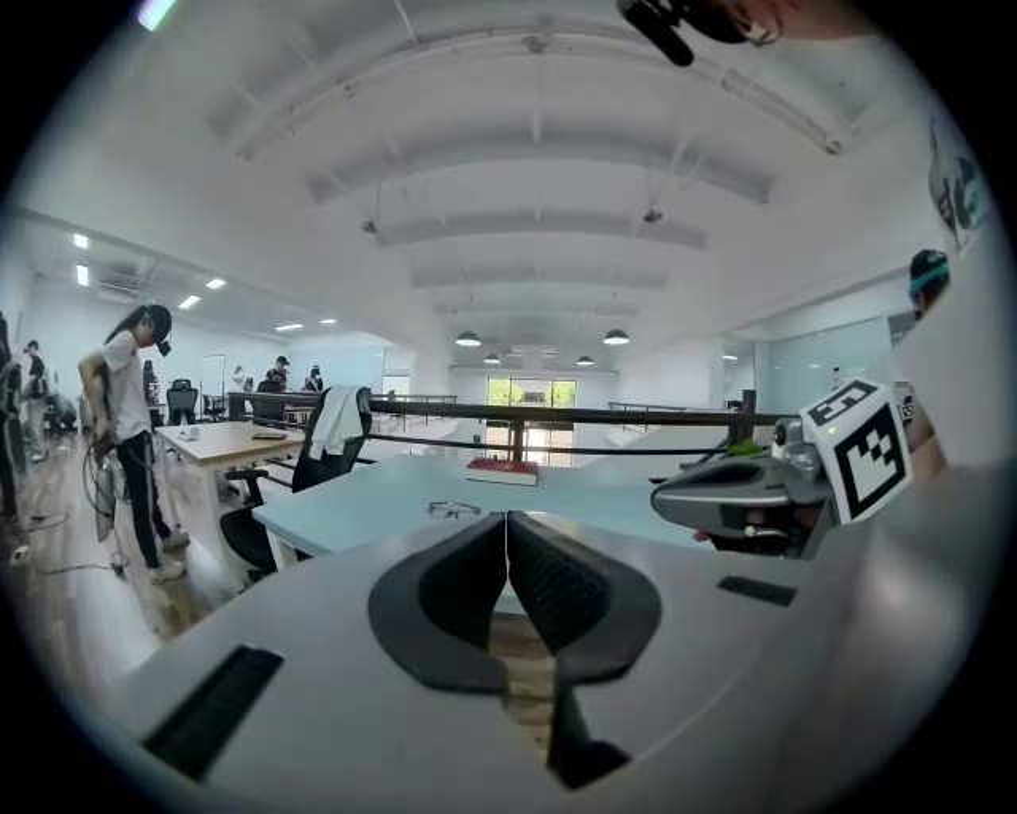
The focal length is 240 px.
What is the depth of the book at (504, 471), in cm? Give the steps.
Real span: about 27.1 cm
Edge pixels: (468, 468), (538, 475)
Apparent span = sqrt((538 - 468)^2 + (475 - 468)^2) = 70 px
Depth = focal length * real span / apparent span = 240 * 27.1 / 70 = 92.9 cm
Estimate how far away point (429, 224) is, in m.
3.273
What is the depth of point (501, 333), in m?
6.450
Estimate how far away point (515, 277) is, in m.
4.737
